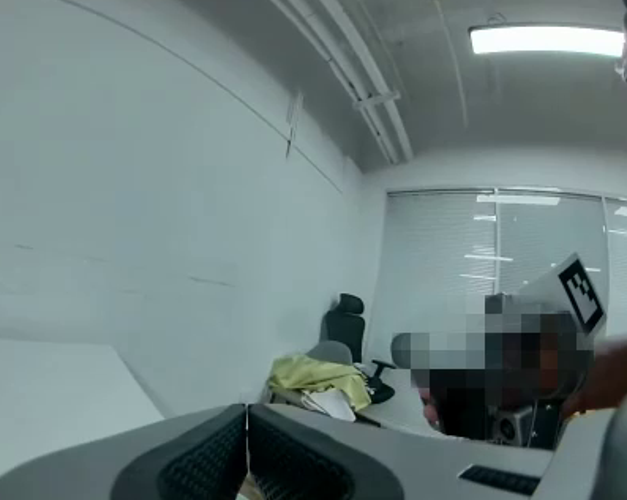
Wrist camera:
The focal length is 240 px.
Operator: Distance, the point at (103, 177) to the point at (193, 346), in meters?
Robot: approx 0.839 meters
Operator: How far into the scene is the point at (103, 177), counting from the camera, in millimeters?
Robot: The camera is 644 millimeters from the point at (103, 177).
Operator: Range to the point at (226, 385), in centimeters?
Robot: That's 113.0 centimeters.
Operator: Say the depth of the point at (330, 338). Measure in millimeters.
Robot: 1988 millimeters from the camera.
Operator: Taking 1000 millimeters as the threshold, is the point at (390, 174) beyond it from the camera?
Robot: Yes.
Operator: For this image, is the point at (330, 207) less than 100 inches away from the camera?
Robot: Yes.
